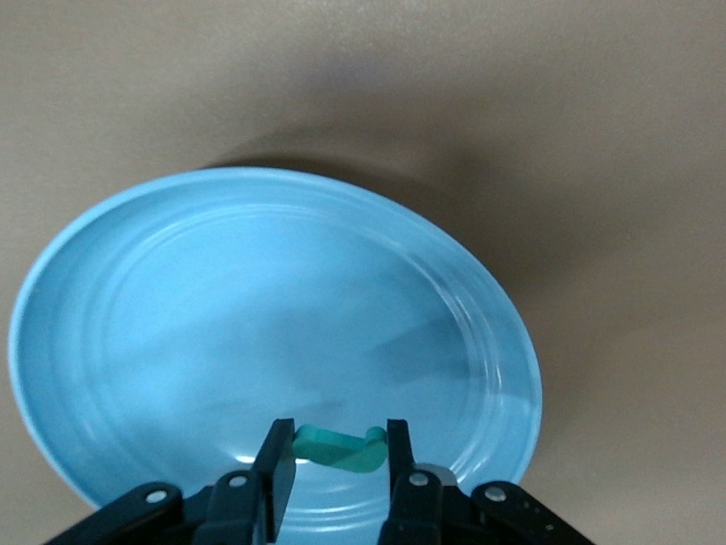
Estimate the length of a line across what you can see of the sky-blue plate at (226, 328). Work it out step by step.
Physical size ≈ 17.6 cm
Edge pixels: (8, 343), (523, 324)
Size in pixels = sqrt((523 - 8)^2 + (343 - 324)^2) = 515 px
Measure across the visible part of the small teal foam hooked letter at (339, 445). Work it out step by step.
Physical size ≈ 1.2 cm
Edge pixels: (339, 468), (340, 432)
Size in pixels = sqrt((340 - 339)^2 + (468 - 432)^2) = 36 px
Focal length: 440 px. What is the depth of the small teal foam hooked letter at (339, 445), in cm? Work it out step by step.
Depth = focal length * physical size / size in pixels = 440 * 1.2 / 36 = 14.7 cm
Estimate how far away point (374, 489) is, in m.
0.20
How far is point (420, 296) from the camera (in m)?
0.16
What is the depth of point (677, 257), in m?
0.16
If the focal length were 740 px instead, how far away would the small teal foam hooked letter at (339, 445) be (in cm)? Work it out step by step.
Depth = focal length * physical size / size in pixels = 740 * 1.2 / 36 = 24.7 cm
